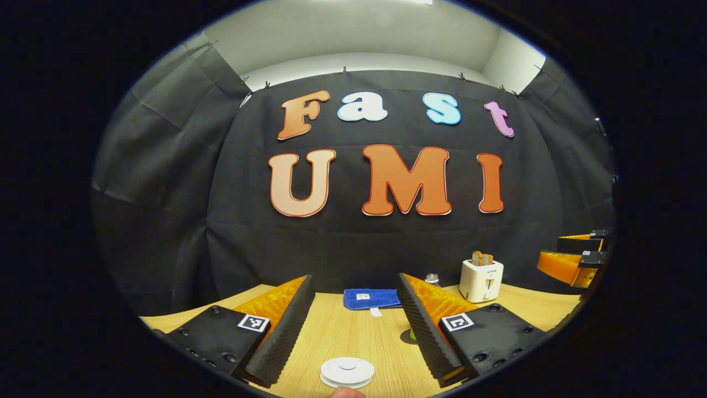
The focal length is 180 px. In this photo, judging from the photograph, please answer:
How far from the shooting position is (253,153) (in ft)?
2.601

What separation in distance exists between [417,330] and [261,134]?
1.055 meters

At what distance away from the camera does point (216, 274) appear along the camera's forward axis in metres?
0.616

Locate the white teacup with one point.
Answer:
(347, 371)

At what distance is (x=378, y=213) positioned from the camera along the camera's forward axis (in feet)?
2.326

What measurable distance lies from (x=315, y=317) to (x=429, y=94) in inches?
50.27

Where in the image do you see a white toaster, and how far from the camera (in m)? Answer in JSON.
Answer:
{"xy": [481, 273], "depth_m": 0.435}

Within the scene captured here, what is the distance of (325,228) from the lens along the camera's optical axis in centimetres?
72.7

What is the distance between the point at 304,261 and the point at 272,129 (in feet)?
2.589

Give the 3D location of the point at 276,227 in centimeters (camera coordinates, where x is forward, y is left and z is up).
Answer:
(74.5, 35.1, -12.8)

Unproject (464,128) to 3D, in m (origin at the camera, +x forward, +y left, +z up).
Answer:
(0.683, -0.552, 0.420)

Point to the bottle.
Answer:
[432,278]

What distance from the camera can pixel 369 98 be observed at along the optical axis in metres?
0.772

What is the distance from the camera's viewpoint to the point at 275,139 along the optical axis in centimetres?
80.7

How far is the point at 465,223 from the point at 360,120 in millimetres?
719

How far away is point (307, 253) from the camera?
72.5 centimetres

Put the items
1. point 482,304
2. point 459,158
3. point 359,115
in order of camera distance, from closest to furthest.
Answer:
point 482,304, point 459,158, point 359,115

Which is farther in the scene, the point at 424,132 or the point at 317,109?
the point at 317,109

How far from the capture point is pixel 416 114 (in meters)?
0.733

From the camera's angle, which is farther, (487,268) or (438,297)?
(487,268)
